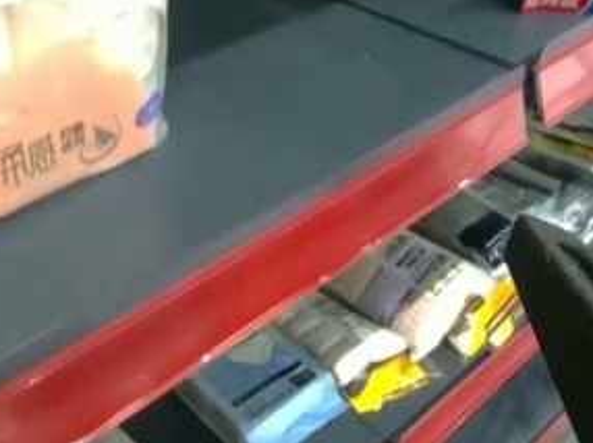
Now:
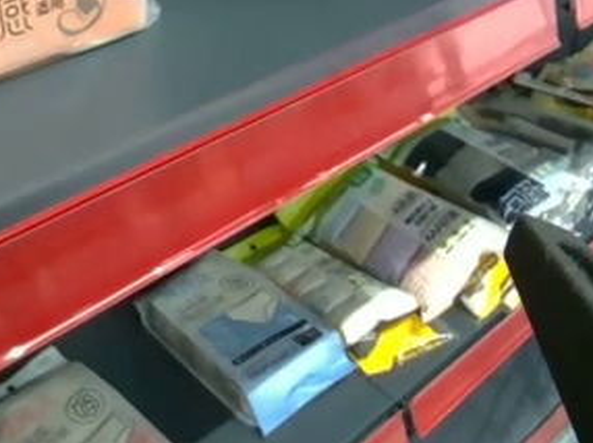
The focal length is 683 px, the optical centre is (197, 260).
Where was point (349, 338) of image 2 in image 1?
[342, 378]
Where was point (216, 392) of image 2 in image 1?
[217, 430]
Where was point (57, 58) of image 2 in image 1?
[79, 181]
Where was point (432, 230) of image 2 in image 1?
[421, 274]
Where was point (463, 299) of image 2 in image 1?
[450, 338]
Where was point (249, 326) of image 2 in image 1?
[248, 367]
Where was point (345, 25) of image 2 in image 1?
[331, 148]
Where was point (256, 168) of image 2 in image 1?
[252, 287]
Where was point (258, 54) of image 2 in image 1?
[254, 181]
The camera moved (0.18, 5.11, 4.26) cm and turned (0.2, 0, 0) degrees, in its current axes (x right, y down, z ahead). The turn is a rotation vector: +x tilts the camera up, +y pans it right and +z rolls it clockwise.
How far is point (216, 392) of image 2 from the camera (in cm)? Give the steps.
Same point in image 1: (217, 430)
Lens distortion: small
Corrected for the turn = (217, 430) rotated by (-0.2, 0, 0) degrees = (217, 433)
Disparity in y = 433 − 392 = 41 px
Pixels from centre = 433 − 260 = 173 px
Depth = (focal length × move down − pixels from centre × move ahead) / disparity = (683 × 5.11 − 173 × 4.26) / 41 = (3490.13 − 736.98) / 41 = 2753.15 / 41 = 67.2 cm
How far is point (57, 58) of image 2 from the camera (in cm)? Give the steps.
Same point in image 1: (79, 181)
Lens distortion: small
Corrected for the turn = (79, 181) rotated by (-0.2, 0, 0) degrees = (79, 183)
Disparity in y = 183 − 58 = 125 px
Pixels from centre = 183 − 260 = -77 px
Depth = (focal length × move down − pixels from centre × move ahead) / disparity = (683 × 5.11 − (-77) × 4.26) / 125 = (3490.13 − (-328.02)) / 125 = 3818.15 / 125 = 30.5 cm
